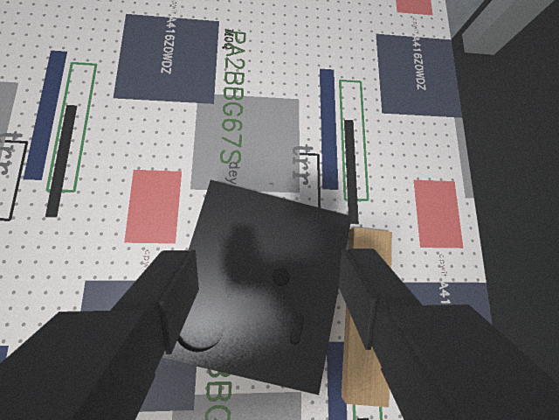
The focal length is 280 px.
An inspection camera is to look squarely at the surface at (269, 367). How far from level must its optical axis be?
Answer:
90°
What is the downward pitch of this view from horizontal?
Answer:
77°
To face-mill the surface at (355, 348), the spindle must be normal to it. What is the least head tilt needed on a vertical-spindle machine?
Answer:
0°
